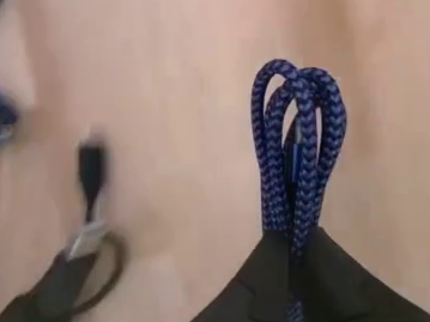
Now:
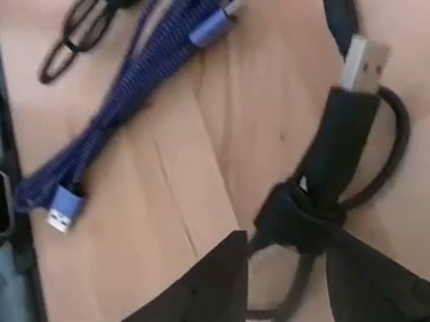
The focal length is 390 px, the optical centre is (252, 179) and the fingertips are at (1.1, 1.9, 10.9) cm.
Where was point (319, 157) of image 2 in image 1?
[46, 291]
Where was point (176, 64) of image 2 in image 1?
out of view
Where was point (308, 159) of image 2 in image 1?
[39, 287]
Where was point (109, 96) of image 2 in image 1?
out of view
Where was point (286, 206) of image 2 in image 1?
[18, 319]
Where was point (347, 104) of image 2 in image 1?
[68, 265]
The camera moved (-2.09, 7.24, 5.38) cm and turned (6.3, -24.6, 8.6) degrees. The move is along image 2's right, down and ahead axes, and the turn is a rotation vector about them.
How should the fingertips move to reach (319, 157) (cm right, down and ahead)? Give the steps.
Match in image 1: (46, 291)
Lens distortion: small
With the camera's turn undone = (46, 291) rotated by (-6.3, 24.6, -8.6) degrees = (246, 340)
Disparity in y = 340 - 157 = 183 px
Pixels from centre = 340 - 179 = 161 px
Depth = (focal length * move down - pixels from centre * move ahead) / disparity = (390 * 7.24 - 161 * 5.38) / 183 = (2823.6 - 866.18) / 183 = 1957.42 / 183 = 10.7 cm
Right of the camera = (x - centre x) * depth / focal length = (319 - 252) * 10.7 / 390 = 1.8 cm
Down from the camera = (y - centre y) * depth / focal length = (157 - 179) * 10.7 / 390 = -0.6 cm
From the fingertips = (right, down, depth) - fingertips = (1.8, -0.6, 10.7) - (1.1, 1.9, 10.9) = (0.7, -2.5, -0.2) cm
Would closing now pinch that exact spot? no
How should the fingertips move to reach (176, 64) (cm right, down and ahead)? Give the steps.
Match in image 1: out of view, so can't triangulate
Estimated depth: about 16.0 cm
Right of the camera = (x - centre x) * depth / focal length = (176 - 252) * 16.0 / 390 = -3.1 cm
Down from the camera = (y - centre y) * depth / focal length = (64 - 179) * 16.0 / 390 = -4.7 cm
From the fingertips = (right, down, depth) - fingertips = (-3.1, -4.7, 16.0) - (1.1, 1.9, 10.9) = (-4.2, -6.6, 5.1) cm
Would closing now pinch that exact spot? no
